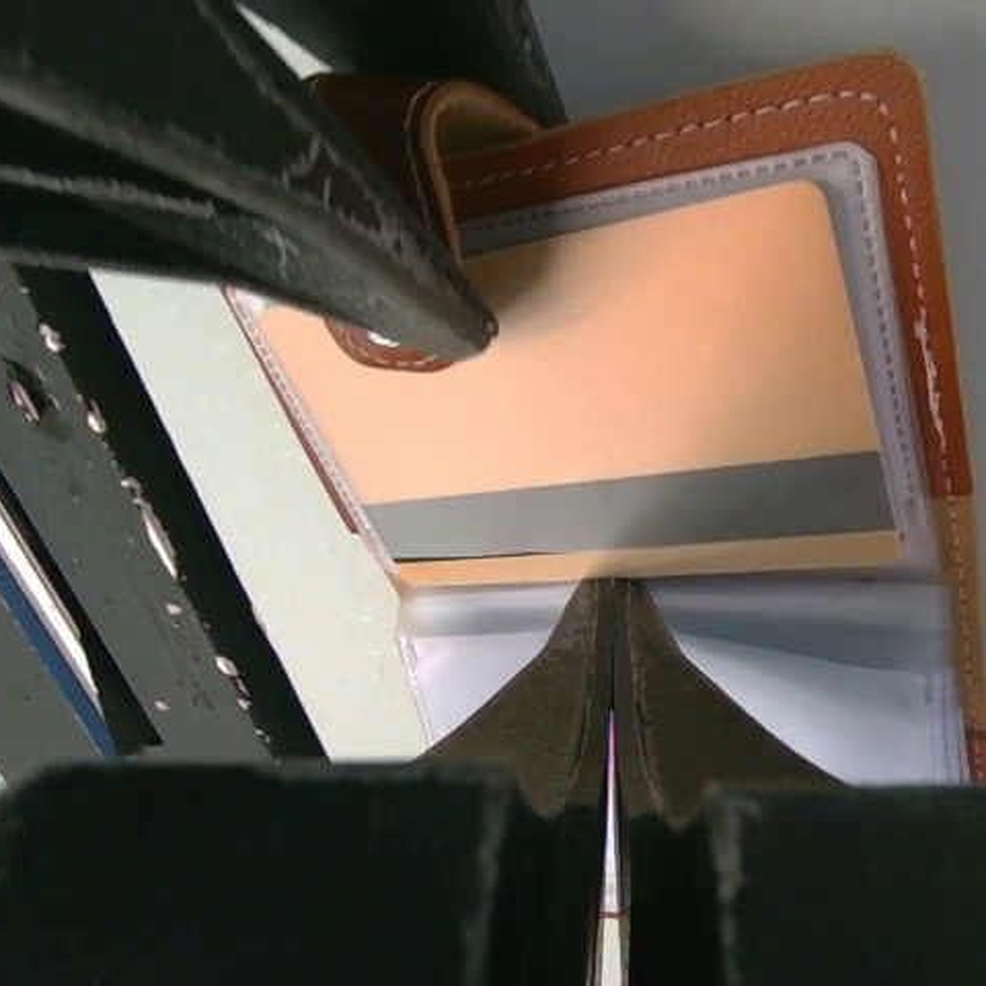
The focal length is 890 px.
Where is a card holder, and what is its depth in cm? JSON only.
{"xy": [695, 432], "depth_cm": 11.9}
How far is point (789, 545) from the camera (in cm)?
12.6
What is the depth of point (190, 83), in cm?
6.1
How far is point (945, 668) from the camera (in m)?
0.13
